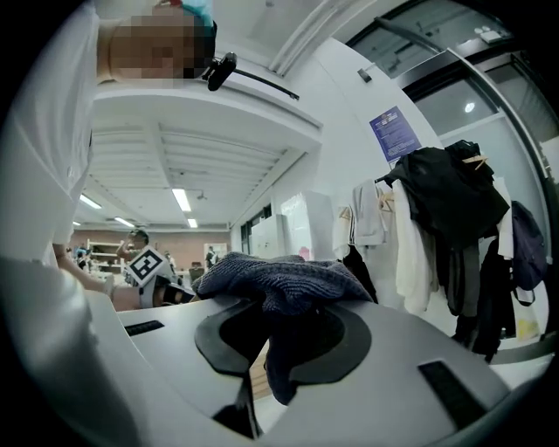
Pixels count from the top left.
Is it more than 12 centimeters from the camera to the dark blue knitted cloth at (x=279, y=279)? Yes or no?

No.

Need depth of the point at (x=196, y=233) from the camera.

Looks like 417 centimeters.

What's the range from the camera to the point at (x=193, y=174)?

Roughly 206 centimeters.

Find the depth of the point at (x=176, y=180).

208 centimeters or so.

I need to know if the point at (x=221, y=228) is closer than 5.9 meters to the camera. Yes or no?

Yes.

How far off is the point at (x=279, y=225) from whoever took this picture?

Close to 146 centimeters.

